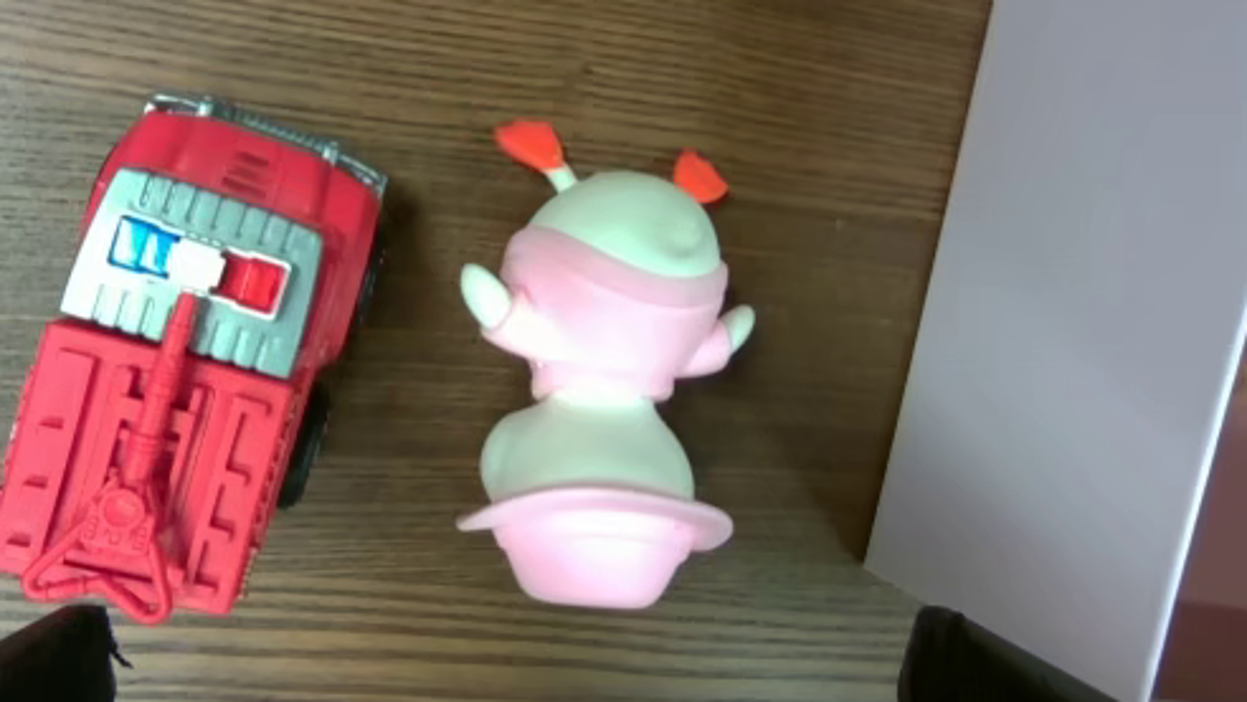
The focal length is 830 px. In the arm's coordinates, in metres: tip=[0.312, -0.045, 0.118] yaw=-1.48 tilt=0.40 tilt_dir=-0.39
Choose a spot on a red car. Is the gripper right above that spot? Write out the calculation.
Red car: pixel (171, 414)
Going straight down, the gripper lands at: (415, 431)
Error right in the picture ≈ -0.049 m
Error up in the picture ≈ 0.017 m
Picture right, in the arm's axes = (cos(yaw), sin(yaw)) = (cos(-1.48), sin(-1.48)) = (0.091, -0.996)
Picture up, in the arm's axes = (-sin(yaw), cos(yaw)) = (0.996, 0.091)
Move = error right × picture right + error up × picture up = -0.049 × (0.091, -0.996) + 0.017 × (0.996, 0.091) = (0.012, 0.050) m
New position = tip + move = (0.312, -0.045) + (0.012, 0.050) = (0.324, 0.005) m
Distance to move = √(0.012² + 0.050²) = 0.051 m
Lined up (within 0.02 m)? 0.051 ≥ 0.02, so no
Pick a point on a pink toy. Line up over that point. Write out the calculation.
Pink toy: pixel (599, 305)
Going straight down, the gripper lands at: (415, 431)
Error right in the picture ≈ 0.037 m
Error up in the picture ≈ 0.036 m
Picture right, in the arm's axes = (cos(yaw), sin(yaw)) = (cos(-1.48), sin(-1.48)) = (0.091, -0.996)
Picture up, in the arm's axes = (-sin(yaw), cos(yaw)) = (0.996, 0.091)
Move = error right × picture right + error up × picture up = 0.037 × (0.091, -0.996) + 0.036 × (0.996, 0.091) = (0.039, -0.034) m
New position = tip + move = (0.312, -0.045) + (0.039, -0.034) = (0.351, -0.079) m
Distance to move = √(0.039² + (-0.034)²) = 0.052 m
Already lined up (within 0.02 m)? 0.052 ≥ 0.02, so no
